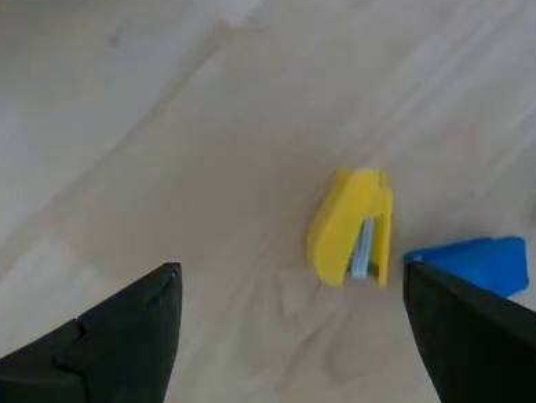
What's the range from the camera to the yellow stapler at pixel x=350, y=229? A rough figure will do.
14 cm.
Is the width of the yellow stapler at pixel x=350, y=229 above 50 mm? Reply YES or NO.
NO.
